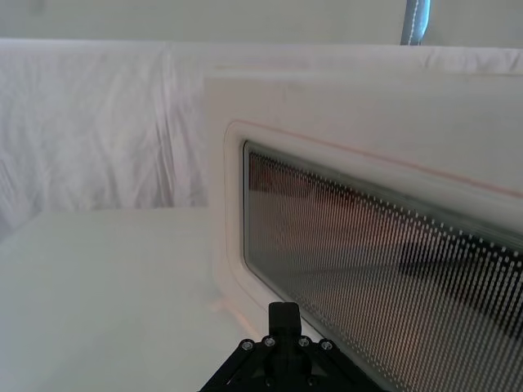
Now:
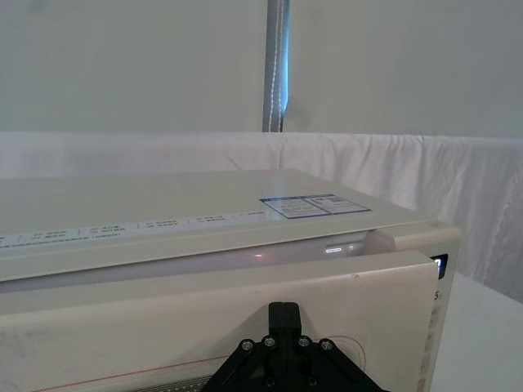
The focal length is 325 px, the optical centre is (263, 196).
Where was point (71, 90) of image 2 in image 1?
[246, 21]
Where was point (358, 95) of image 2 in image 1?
[506, 17]
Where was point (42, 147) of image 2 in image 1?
[248, 53]
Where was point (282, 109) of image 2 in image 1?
[421, 34]
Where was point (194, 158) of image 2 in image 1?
[353, 66]
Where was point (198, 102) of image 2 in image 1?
[344, 29]
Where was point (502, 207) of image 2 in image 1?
out of view
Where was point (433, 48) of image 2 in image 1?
out of view
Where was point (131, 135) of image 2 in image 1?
[307, 46]
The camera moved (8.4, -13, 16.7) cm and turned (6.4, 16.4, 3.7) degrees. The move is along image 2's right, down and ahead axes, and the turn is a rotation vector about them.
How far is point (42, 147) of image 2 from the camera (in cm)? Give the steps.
In image 1: (248, 53)
Lens distortion: small
Without the rotation = (248, 53) rotated by (-6.4, -16.4, -3.7) degrees = (145, 92)
Shift in x = 145 − 42 = 103 px
Pixels from centre = 145 − 263 = -118 px
Depth = (focal length × move right − pixels from centre × move ahead) / shift = (325 × 8.4 − (-118) × 16.7) / 103 = (2730 − (-1970.6)) / 103 = 4700.6 / 103 = 45.6 cm
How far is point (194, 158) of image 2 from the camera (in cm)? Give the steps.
In image 1: (353, 66)
Lens distortion: small
Without the rotation = (353, 66) rotated by (-6.4, -16.4, -3.7) degrees = (249, 108)
Shift in x = 249 − 194 = 55 px
Pixels from centre = 249 − 263 = -14 px
Depth = (focal length × move right − pixels from centre × move ahead) / shift = (325 × 8.4 − (-14) × 16.7) / 55 = (2730 − (-233.8)) / 55 = 2963.8 / 55 = 53.9 cm
